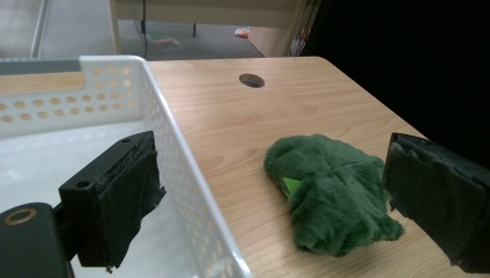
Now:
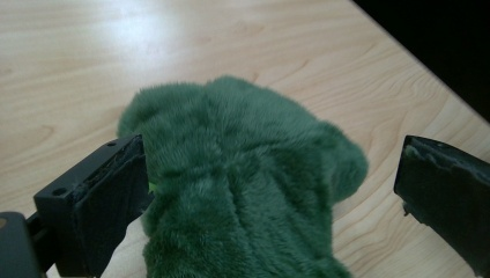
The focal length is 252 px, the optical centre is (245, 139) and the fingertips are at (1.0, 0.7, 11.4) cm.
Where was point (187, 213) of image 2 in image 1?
[323, 189]
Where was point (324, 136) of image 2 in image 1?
[377, 160]
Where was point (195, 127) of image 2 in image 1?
[315, 155]
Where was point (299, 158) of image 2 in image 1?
[368, 169]
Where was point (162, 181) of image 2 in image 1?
[305, 177]
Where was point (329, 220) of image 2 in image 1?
[384, 198]
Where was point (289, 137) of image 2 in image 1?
[361, 160]
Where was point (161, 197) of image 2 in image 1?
[306, 184]
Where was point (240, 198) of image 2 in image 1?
[345, 184]
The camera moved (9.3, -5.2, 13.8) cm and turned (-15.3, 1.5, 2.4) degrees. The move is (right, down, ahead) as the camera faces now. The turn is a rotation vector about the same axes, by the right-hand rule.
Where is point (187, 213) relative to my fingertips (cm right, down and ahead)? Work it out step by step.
In image 1: (323, 189)
Lens distortion: small
Corrected for the turn = (323, 189) rotated by (15.3, -1.5, -2.4) degrees = (315, 118)
Parallax in x = 315 - 187 = 128 px
Pixels from centre = 315 - 245 = 70 px
Depth = (focal length * move right - pixels from centre * move ahead) / parallax = (252 * 9.3 - 70 * 13.8) / 128 = (2343.6 - 966) / 128 = 1377.6 / 128 = 10.8 cm
Right of the camera = (x - centre x) * depth / focal length = (187 - 245) * 10.8 / 252 = -2.5 cm
Down from the camera = (y - centre y) * depth / focal length = (213 - 139) * 10.8 / 252 = 3.2 cm
From the fingertips = (right, down, depth) - fingertips = (-2.5, 3.2, 10.8) - (1.0, 0.7, 11.4) = (-3.5, 2.5, -0.6) cm
Between the fingers? no
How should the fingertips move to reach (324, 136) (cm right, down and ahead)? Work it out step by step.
In image 1: (377, 160)
Lens distortion: small
Corrected for the turn = (377, 160) rotated by (15.3, -1.5, -2.4) degrees = (370, 87)
Parallax in y = 87 - 136 = -49 px
Pixels from centre = 87 - 139 = -52 px
Depth = (focal length * move down - pixels from centre * move ahead) / parallax = (252 * (-5.2) - (-52) * 13.8) / (-49) = (-1310.4 - (-717.6)) / (-49) = -592.8 / (-49) = 12.1 cm
Right of the camera = (x - centre x) * depth / focal length = (324 - 245) * 12.1 / 252 = 3.8 cm
Down from the camera = (y - centre y) * depth / focal length = (136 - 139) * 12.1 / 252 = -0.1 cm
From the fingertips = (right, down, depth) - fingertips = (3.8, -0.1, 12.1) - (1.0, 0.7, 11.4) = (2.8, -0.8, 0.7) cm
Between the fingers? maybe
